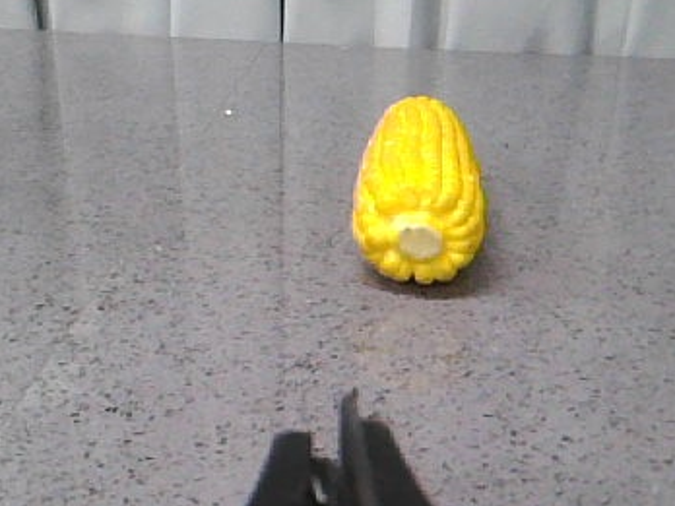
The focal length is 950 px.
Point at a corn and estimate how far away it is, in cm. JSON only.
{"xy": [419, 202], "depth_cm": 35.2}
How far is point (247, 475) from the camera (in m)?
0.264
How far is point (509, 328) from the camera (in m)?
0.343
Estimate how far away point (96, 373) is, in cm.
31.0
